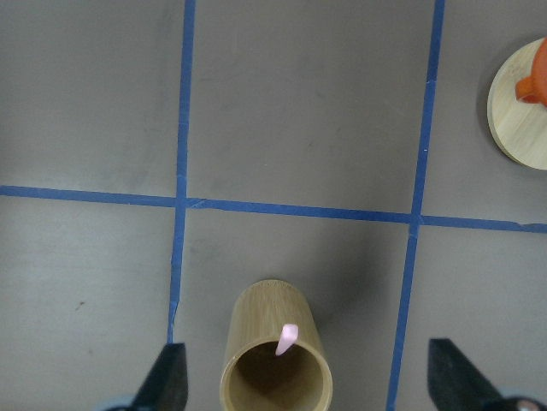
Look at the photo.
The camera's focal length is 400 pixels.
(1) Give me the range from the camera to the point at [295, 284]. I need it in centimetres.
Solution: About 40.5 cm.
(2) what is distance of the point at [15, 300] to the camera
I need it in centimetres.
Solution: About 39.7 cm.
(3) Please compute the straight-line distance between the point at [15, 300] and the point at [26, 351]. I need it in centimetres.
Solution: About 5.4 cm.
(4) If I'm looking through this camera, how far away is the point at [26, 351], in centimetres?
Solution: About 40.3 cm.
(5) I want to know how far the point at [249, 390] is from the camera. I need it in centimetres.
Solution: About 33.2 cm.
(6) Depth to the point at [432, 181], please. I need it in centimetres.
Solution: About 39.7 cm.
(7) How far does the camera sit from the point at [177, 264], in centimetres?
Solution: About 39.8 cm.
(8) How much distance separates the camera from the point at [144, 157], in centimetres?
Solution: About 38.3 cm.
